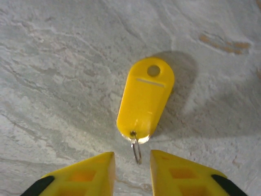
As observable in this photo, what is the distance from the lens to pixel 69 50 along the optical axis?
71 mm

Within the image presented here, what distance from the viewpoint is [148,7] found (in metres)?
0.062

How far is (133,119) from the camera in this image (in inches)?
3.37

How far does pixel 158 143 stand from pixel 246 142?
0.057 m

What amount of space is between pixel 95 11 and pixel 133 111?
1.89 inches

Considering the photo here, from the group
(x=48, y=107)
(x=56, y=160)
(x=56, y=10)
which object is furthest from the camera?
(x=56, y=160)

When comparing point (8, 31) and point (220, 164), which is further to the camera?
point (220, 164)

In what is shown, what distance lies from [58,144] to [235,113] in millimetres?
109

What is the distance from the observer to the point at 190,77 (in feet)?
0.254

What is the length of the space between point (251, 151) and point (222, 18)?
92 millimetres

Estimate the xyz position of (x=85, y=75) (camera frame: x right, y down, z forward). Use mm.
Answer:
(-22, -11, 77)

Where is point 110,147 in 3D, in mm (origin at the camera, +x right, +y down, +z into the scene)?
(-14, 32, 105)

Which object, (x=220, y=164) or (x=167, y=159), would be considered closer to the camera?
(x=167, y=159)

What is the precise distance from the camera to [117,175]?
12.1 centimetres

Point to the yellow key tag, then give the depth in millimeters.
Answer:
(145, 100), 80 millimeters

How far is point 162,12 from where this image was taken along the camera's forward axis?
2.46 inches

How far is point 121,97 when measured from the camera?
0.275ft

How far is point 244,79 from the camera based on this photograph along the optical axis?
7.8 centimetres
